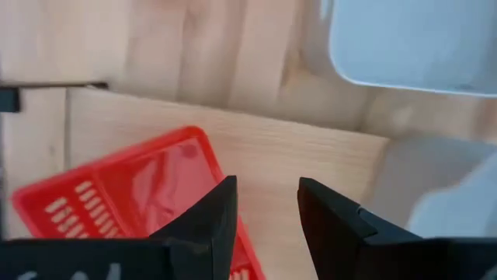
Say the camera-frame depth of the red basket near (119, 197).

around 7.7 in

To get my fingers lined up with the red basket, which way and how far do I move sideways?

left 4.3 in

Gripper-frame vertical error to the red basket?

down 2.1 in

